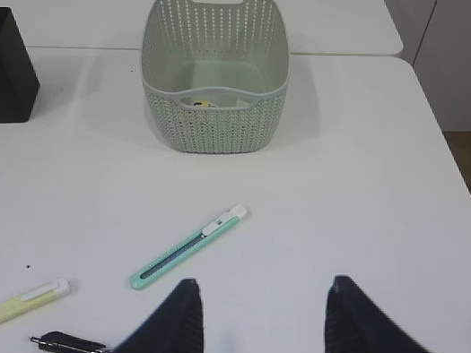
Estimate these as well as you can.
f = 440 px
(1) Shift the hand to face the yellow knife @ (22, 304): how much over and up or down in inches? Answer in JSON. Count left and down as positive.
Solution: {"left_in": 7.5, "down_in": 6.1}
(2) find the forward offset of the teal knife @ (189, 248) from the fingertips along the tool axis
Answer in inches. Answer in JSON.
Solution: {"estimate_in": 9.9}
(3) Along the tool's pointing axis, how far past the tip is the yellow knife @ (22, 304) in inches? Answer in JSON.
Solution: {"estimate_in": 7.8}
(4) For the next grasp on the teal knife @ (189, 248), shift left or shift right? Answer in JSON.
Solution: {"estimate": "left"}
